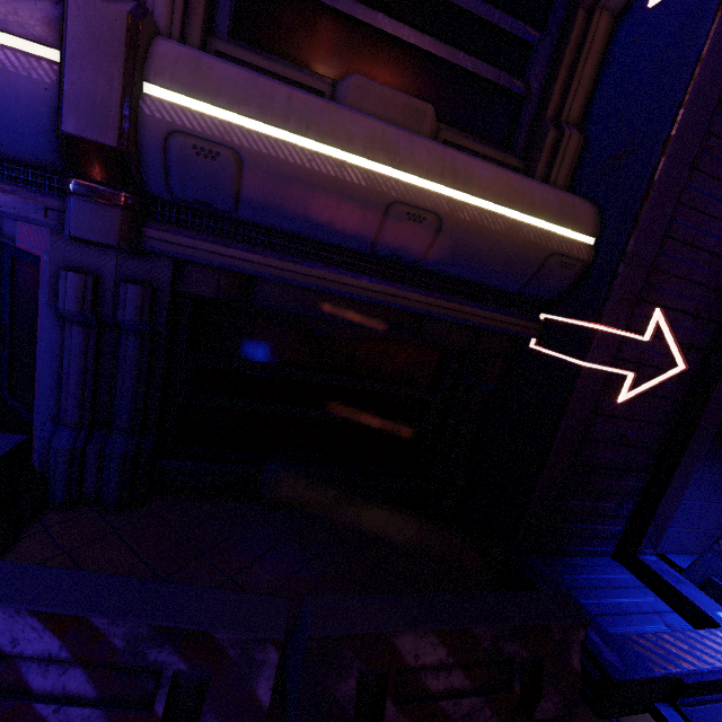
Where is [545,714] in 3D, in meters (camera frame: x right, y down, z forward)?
(1.57, 3.01, 3.08)

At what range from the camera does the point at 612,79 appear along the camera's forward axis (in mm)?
4219

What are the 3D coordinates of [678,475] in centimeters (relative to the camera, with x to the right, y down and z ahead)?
(425, 153, 483)

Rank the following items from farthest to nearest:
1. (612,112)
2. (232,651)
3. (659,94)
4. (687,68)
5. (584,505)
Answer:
(584,505), (612,112), (659,94), (687,68), (232,651)

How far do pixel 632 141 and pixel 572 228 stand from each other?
3.49ft

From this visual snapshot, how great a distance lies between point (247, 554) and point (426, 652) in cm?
219

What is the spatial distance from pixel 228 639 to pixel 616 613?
4456 millimetres

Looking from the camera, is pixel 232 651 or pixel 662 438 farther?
pixel 662 438

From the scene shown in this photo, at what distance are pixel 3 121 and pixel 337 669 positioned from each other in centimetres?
467

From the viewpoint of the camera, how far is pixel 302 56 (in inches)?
156

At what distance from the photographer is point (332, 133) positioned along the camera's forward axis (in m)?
3.15

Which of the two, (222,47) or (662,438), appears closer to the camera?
(222,47)

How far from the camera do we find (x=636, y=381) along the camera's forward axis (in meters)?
4.48

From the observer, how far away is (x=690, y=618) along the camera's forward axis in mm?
4371

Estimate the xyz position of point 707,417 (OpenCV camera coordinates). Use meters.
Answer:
(4.47, 0.73, 4.66)

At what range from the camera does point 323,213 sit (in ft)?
11.1

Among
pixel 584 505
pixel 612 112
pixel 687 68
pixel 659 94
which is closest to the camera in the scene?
pixel 687 68

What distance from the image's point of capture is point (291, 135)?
10.2 feet

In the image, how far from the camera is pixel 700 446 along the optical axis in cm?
477

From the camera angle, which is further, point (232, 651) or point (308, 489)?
point (308, 489)

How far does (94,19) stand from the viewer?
8.12ft

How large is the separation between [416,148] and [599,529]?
5.45 metres

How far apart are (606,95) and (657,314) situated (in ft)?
8.73
